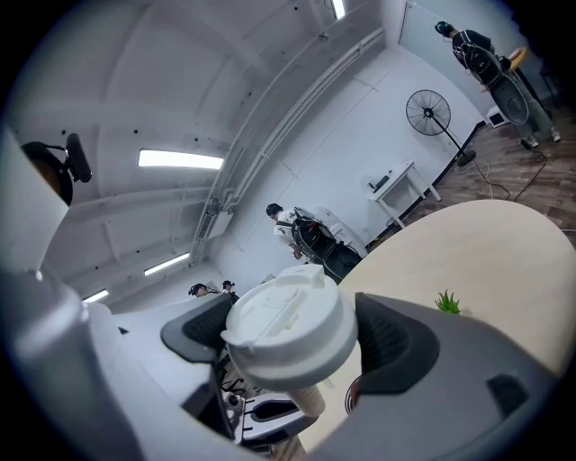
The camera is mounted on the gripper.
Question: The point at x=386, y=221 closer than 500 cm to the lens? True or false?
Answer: true

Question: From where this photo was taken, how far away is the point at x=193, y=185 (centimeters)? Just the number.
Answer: 247.9

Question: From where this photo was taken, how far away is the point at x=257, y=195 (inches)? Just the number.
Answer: 123.6

